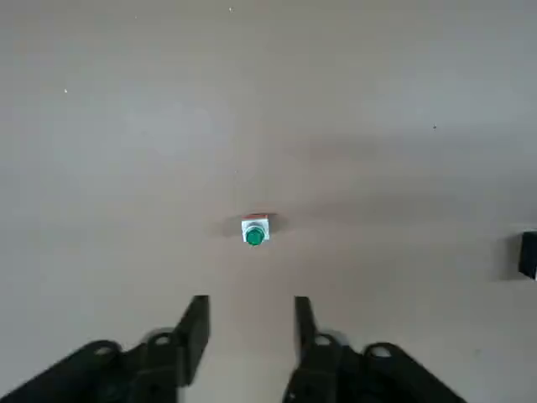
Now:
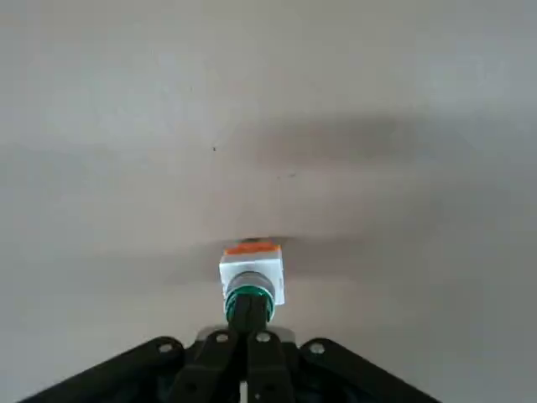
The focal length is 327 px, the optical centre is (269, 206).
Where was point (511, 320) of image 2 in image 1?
[380, 254]
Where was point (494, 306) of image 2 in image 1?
[371, 247]
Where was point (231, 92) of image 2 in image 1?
[245, 147]
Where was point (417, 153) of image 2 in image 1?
[329, 174]
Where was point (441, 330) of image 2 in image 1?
[347, 259]
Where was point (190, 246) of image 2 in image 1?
[225, 217]
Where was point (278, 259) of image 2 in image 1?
[266, 220]
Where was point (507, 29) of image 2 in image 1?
[364, 122]
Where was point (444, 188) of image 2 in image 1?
[342, 190]
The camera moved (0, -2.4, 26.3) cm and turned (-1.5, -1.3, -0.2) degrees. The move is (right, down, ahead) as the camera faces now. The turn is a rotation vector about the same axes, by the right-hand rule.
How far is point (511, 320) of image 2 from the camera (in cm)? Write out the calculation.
In image 1: (380, 254)
Lens distortion: small
Without the rotation = (380, 254) rotated by (1.5, 1.3, 0.2) degrees = (388, 246)
Parallax in x = 388 - 511 = -123 px
Pixels from centre = 388 - 269 = 119 px
Depth = (focal length * move right - pixels from centre * move ahead) / parallax = (327 * 0 - 119 * 26.3) / (-123) = (0 - 3129.7) / (-123) = -3129.7 / (-123) = 25.4 cm
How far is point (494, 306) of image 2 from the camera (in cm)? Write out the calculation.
In image 1: (371, 247)
Lens distortion: small
Without the rotation = (371, 247) rotated by (1.5, 1.3, 0.2) degrees = (379, 239)
Parallax in x = 379 - 494 = -115 px
Pixels from centre = 379 - 269 = 110 px
Depth = (focal length * move right - pixels from centre * move ahead) / parallax = (327 * 0 - 110 * 26.3) / (-115) = (0 - 2893) / (-115) = -2893 / (-115) = 25.2 cm
